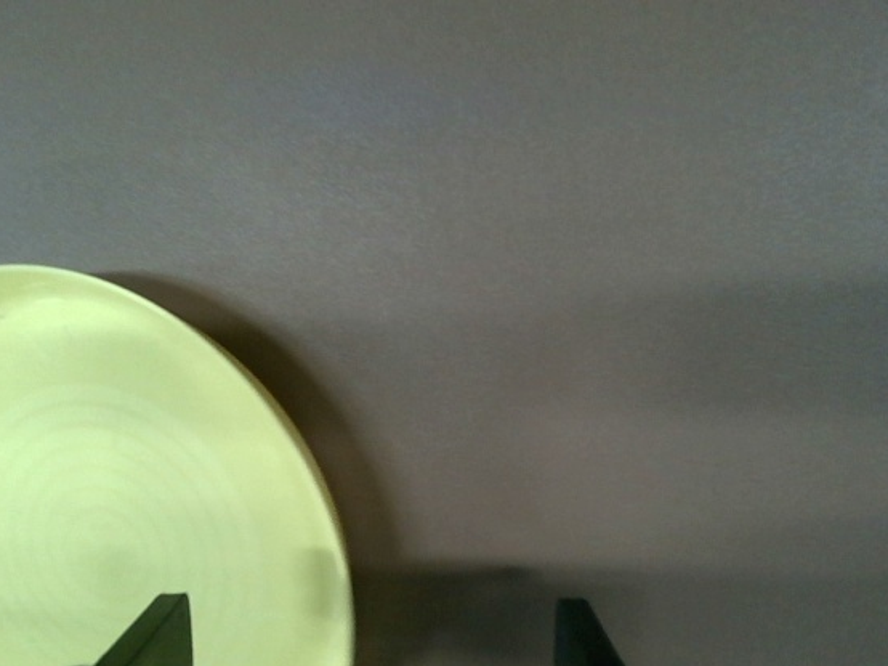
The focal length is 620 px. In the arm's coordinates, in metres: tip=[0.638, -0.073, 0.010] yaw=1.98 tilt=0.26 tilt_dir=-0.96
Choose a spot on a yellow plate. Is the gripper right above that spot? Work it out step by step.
Yellow plate: pixel (96, 514)
Spot straight below the gripper: (393, 591)
Error right in the image ≈ -0.094 m
Error up in the image ≈ 0.017 m
Image right, in the arm's axes = (cos(yaw), sin(yaw)) = (cos(1.98), sin(1.98)) = (-0.398, 0.917)
Image up, in the arm's axes = (-sin(yaw), cos(yaw)) = (-0.917, -0.398)
Move = error right × image right + error up × image up = -0.094 × (-0.398, 0.917) + 0.017 × (-0.917, -0.398) = (0.022, -0.093) m
Goal = tip + move = (0.638, -0.073) + (0.022, -0.093) = (0.660, -0.166) m
Length of the move = √(0.022² + (-0.093)²) = 0.096 m
Lined up (within 0.02 m)? 0.096 ≥ 0.02, so no
